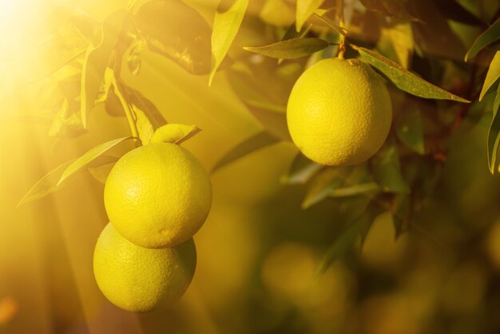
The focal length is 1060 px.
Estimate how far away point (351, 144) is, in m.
0.718
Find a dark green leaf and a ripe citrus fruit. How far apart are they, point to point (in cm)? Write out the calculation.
Dark green leaf: pixel (100, 60), depth ~ 73.5 cm
Ripe citrus fruit: pixel (339, 112), depth ~ 71.5 cm
Gap across the image ~ 16.8 cm
Depth gap = 73.5 - 71.5 = 2.0 cm
Total distance = sqrt(gap across the image**2 + depth gap**2) = sqrt(16.8**2 + 2.0**2) = 16.9 cm
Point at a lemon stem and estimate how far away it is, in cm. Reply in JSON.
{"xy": [127, 111], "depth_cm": 75.8}
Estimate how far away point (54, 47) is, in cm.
78.3
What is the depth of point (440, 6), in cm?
91.4
